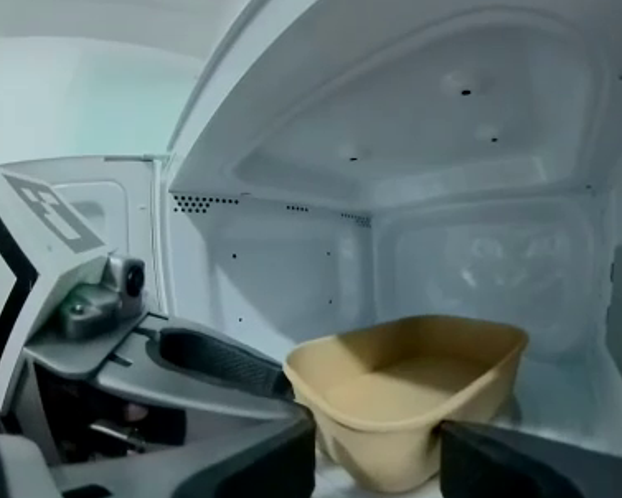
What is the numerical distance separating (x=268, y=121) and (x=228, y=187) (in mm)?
111

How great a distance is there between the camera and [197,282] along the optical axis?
0.21 metres

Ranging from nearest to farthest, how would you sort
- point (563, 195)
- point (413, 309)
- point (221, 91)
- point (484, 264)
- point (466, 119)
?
point (221, 91)
point (466, 119)
point (563, 195)
point (484, 264)
point (413, 309)

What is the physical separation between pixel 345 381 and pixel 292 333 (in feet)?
0.46

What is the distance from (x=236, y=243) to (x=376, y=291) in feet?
0.70

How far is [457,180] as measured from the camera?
22.4 cm

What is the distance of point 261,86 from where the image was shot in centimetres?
8.7

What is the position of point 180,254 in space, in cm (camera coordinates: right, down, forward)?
(-10.8, 0.2, 20.6)

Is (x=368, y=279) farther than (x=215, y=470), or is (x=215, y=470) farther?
(x=368, y=279)

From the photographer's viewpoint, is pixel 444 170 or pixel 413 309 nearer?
pixel 444 170

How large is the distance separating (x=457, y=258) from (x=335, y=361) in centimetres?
21.7

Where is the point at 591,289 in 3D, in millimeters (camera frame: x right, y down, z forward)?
(265, 23, 144)

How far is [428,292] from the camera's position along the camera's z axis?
30.4 centimetres

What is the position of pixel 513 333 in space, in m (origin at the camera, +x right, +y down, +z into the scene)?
(0.128, 0.050, 0.118)

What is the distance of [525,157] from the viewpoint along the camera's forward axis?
155mm

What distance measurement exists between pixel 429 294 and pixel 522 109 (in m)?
0.25

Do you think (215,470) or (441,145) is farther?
(441,145)

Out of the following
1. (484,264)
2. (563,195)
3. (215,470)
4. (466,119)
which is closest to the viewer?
(215,470)

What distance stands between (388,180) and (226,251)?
17.8 centimetres

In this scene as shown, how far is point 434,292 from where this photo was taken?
0.30m

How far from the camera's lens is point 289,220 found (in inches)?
11.15

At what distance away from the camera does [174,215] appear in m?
0.20

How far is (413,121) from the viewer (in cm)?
14.0
